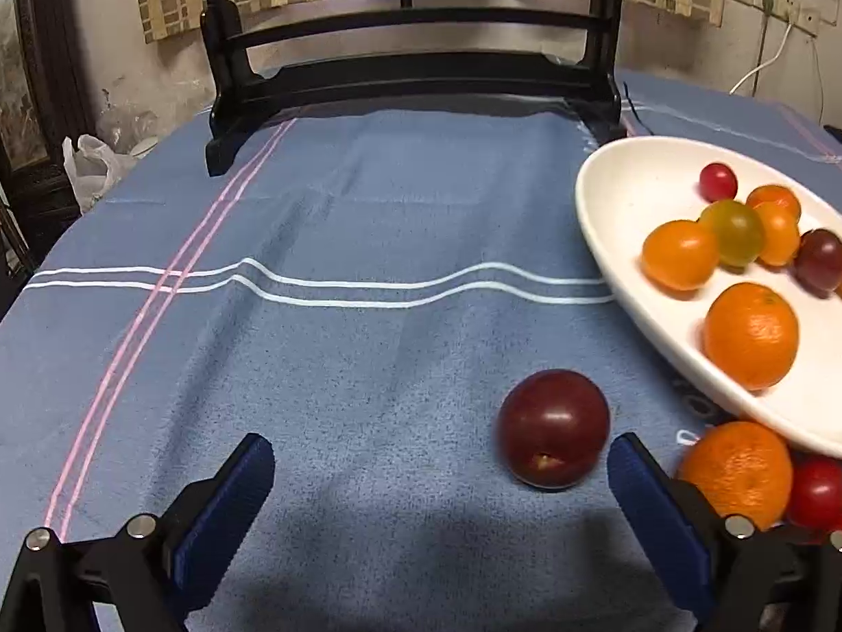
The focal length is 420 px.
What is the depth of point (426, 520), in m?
0.129
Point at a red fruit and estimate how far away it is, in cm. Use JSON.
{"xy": [554, 420], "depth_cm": 12.0}
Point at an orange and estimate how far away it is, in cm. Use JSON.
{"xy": [752, 331], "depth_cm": 12.9}
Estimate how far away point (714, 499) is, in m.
0.103
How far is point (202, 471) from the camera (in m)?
0.137
